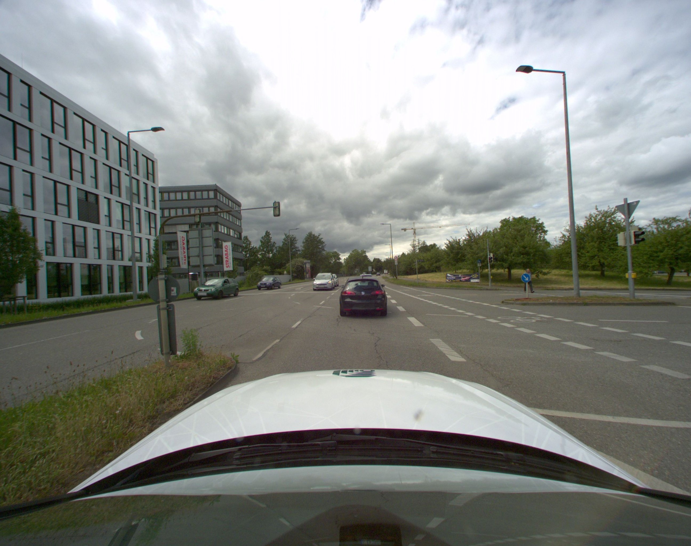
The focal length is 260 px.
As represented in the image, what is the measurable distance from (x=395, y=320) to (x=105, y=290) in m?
32.0

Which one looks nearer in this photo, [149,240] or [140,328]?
[140,328]

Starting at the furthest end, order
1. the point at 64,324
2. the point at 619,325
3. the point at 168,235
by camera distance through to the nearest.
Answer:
the point at 168,235
the point at 64,324
the point at 619,325

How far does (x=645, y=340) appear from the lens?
5378 mm

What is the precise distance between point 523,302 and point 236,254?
6143 cm

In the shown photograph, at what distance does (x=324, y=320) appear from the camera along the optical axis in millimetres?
8737

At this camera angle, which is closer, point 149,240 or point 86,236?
point 86,236

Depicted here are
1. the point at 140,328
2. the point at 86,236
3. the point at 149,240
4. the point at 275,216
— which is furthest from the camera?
the point at 149,240

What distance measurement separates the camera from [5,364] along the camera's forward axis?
4975mm

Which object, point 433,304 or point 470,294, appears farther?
point 470,294

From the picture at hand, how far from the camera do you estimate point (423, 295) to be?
57.8 ft

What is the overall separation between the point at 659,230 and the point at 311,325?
1311 inches

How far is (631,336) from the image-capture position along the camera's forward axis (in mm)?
5692

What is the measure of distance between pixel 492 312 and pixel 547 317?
5.28ft

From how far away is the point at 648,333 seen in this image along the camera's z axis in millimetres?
5970

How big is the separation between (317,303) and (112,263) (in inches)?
1059

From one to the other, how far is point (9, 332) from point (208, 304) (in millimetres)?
7266

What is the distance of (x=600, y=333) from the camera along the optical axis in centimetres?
603

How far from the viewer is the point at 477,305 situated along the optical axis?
38.2 feet

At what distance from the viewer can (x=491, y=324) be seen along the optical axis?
740 centimetres

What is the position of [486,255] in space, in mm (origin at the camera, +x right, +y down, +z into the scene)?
(14095, -1621, 26661)

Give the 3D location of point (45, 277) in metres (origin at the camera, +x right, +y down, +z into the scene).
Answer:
(-24.89, 0.48, 21.08)

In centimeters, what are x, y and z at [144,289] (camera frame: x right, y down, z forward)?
(-2521, 219, 3163)
